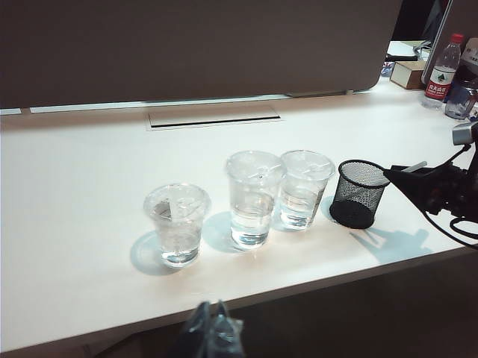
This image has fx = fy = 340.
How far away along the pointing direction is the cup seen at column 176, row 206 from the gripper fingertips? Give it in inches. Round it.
Still 14 in.
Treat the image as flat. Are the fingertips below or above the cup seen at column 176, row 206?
In the image, the fingertips are below the cup seen at column 176, row 206.
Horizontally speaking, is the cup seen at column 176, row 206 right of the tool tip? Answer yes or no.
no
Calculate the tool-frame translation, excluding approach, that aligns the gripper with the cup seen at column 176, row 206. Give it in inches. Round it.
It's 4 in left and 8 in down.
